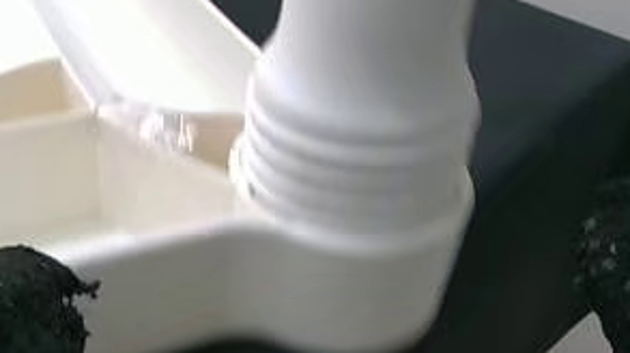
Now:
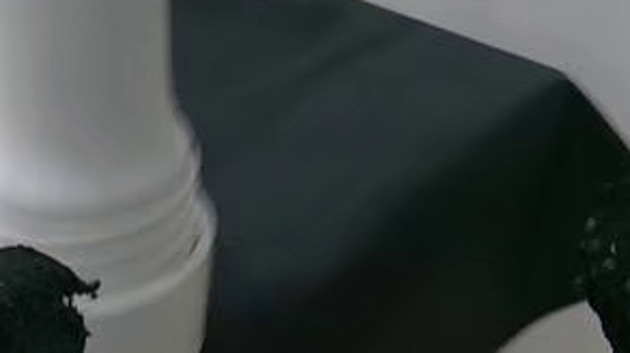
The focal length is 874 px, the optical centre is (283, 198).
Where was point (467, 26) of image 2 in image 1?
out of view
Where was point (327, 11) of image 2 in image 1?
out of view
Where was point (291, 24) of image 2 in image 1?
out of view
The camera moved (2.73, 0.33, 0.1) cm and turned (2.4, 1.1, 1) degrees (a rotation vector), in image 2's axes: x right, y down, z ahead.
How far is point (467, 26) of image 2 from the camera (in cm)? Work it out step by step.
Match in image 1: out of view, so can't triangulate
Estimated depth ≈ 47.2 cm
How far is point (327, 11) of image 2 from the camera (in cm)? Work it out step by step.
Match in image 1: out of view, so can't triangulate
Estimated depth ≈ 48.8 cm
